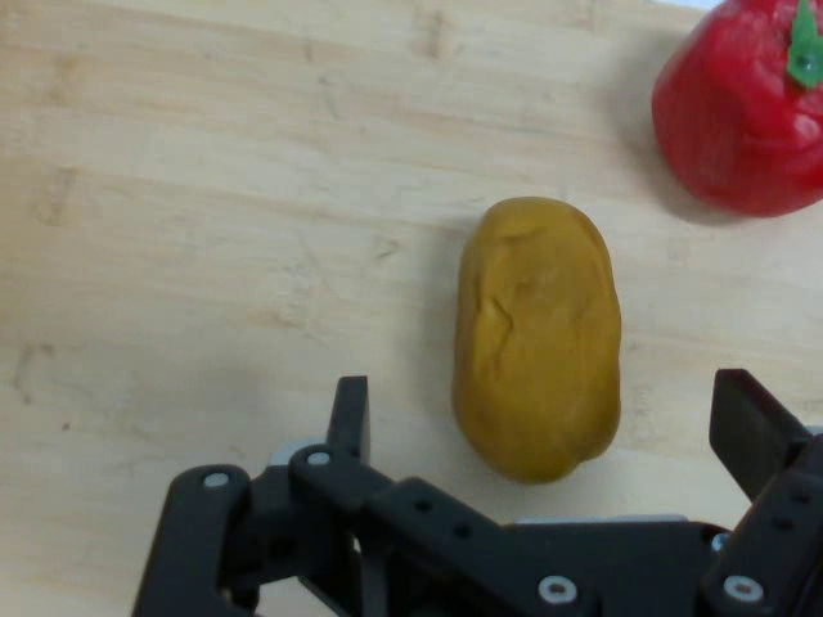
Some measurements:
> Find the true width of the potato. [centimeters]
5.2 cm.
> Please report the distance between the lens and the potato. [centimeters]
24.0 cm.
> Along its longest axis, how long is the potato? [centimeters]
9.3 cm.
